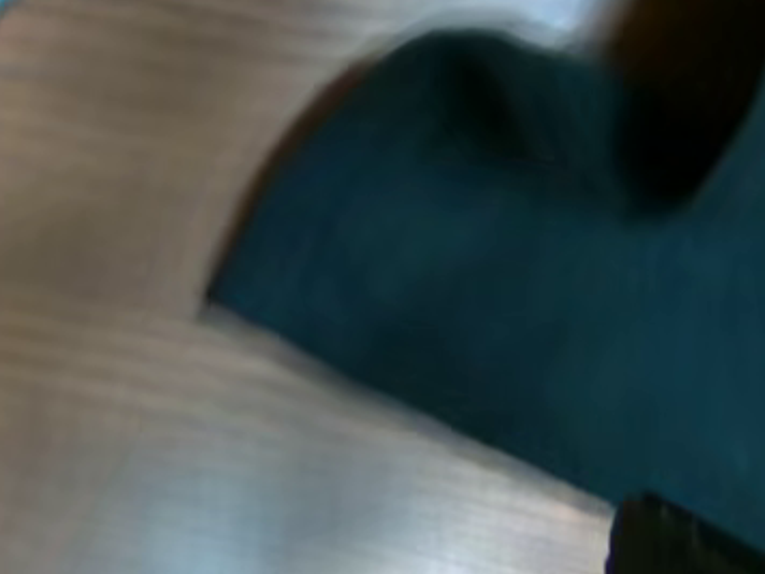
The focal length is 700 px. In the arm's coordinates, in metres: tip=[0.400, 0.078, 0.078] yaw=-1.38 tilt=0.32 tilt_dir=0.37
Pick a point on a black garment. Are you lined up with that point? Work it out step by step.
Black garment: pixel (662, 319)
Where the gripper would land: (297, 357)
Offset right in the image ≈ 0.090 m
Offset up in the image ≈ 0.012 m
Image right, in the arm's axes = (cos(yaw), sin(yaw)) = (cos(-1.38), sin(-1.38)) = (0.190, -0.982)
Image up, in the arm's axes = (-sin(yaw), cos(yaw)) = (0.982, 0.190)
Move = offset right × image right + offset up × image up = 0.090 × (0.190, -0.982) + 0.012 × (0.982, 0.190) = (0.029, -0.086) m
Goal = tip + move = (0.400, 0.078) + (0.029, -0.086) = (0.429, -0.008) m
Length of the move = √(0.029² + (-0.086)²) = 0.091 m
Lined up (within 0.02 m)? 0.091 ≥ 0.02, so no
